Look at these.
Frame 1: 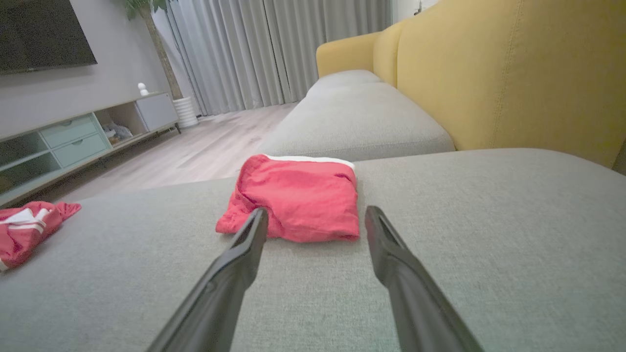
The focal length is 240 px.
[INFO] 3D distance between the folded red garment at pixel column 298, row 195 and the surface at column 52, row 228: 436mm
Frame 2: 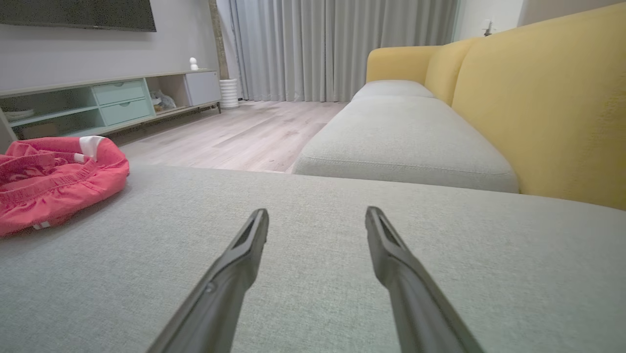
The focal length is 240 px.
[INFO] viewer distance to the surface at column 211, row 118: 2717mm
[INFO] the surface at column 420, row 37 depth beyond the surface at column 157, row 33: 559mm
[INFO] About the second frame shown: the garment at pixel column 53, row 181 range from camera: 307mm
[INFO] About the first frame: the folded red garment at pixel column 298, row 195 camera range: 262mm
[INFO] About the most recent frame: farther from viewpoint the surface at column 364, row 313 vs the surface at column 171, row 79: the surface at column 171, row 79
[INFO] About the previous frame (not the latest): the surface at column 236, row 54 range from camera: 3360mm
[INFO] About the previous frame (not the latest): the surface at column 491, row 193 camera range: 285mm
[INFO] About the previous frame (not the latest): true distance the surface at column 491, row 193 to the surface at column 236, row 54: 3888mm
